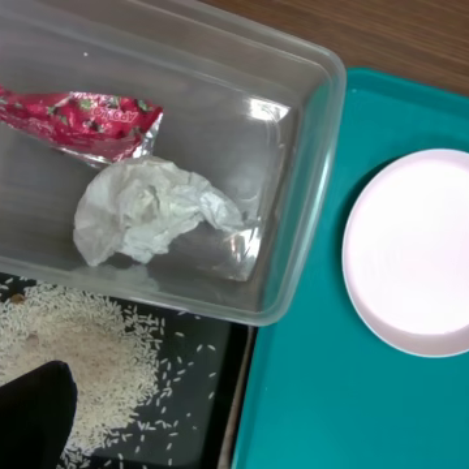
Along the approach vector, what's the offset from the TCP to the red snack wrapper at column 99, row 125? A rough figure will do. Roughly 10 in ahead of the tips.
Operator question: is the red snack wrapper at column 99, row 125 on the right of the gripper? nope
